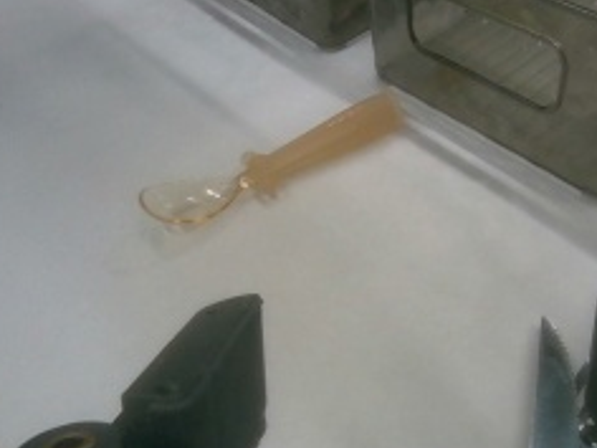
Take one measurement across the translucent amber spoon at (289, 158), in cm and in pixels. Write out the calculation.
Real size ≈ 12.6 cm
Opposite edges: (152, 214), (399, 114)
Size in pixels = sqrt((399 - 152)^2 + (214 - 114)^2) = 266 px
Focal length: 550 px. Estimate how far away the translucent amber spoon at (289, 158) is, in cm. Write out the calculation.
Depth = focal length * real size / size in pixels = 550 * 12.6 / 266 = 26.1 cm
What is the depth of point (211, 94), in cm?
30.6
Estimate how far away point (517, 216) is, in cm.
23.6
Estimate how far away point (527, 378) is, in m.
0.193
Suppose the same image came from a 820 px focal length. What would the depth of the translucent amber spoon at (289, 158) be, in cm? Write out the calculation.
Depth = focal length * real size / size in pixels = 820 * 12.6 / 266 = 38.8 cm
